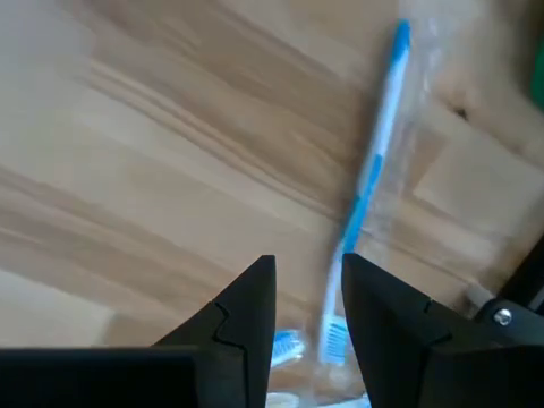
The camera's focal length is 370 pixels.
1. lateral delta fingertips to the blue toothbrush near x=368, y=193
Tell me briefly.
About 0.035 metres to the right, I think.
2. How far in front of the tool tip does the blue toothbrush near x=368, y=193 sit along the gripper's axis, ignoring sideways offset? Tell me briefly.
It's 0.081 metres.
